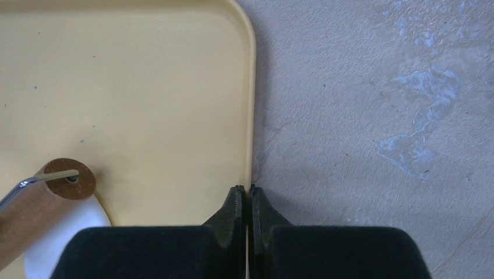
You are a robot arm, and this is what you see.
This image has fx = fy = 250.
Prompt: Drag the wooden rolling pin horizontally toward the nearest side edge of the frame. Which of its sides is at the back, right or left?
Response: Right.

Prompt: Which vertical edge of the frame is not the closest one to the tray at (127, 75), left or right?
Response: Right.

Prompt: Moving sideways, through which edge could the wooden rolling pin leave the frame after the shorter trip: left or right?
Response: Left.

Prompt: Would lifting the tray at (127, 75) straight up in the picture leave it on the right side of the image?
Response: No.

